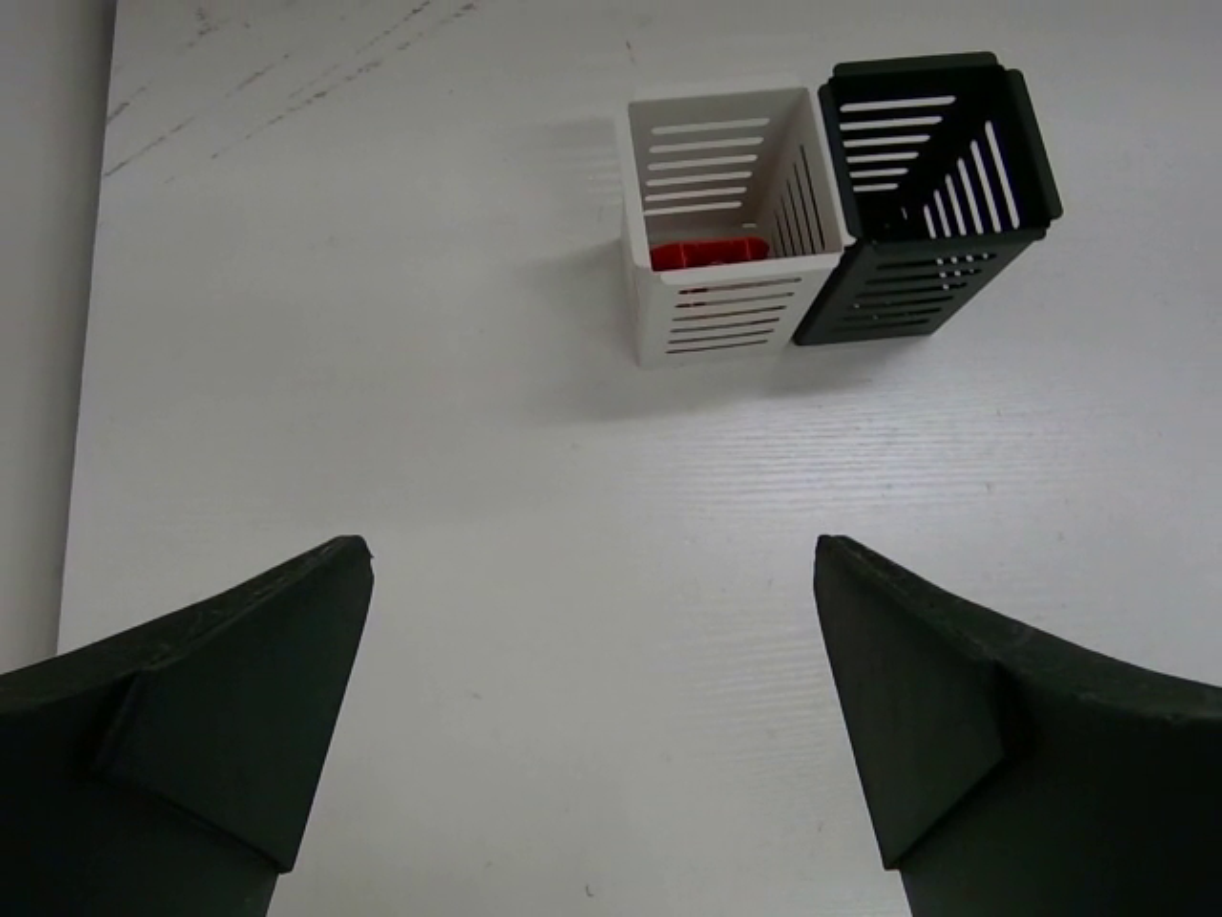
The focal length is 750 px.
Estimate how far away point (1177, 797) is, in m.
0.054
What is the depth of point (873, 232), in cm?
40.0
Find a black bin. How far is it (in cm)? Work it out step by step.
Location: (940, 161)
Opposite edges: (911, 60), (932, 330)
Size in pixels = sqrt((932 - 911)^2 + (330 - 60)^2) = 271 px
Physical size: about 12.7 cm
Distance from the camera = focal length * physical size / size in pixels = 750 * 12.7 / 271 = 35.1 cm
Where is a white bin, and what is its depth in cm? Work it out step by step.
Location: (722, 161)
Opposite edges: (716, 86), (749, 354)
Size in pixels = sqrt((749 - 716)^2 + (354 - 86)^2) = 270 px
Physical size: about 12.1 cm
Distance from the camera = focal length * physical size / size in pixels = 750 * 12.1 / 270 = 33.6 cm
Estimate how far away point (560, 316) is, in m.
0.388
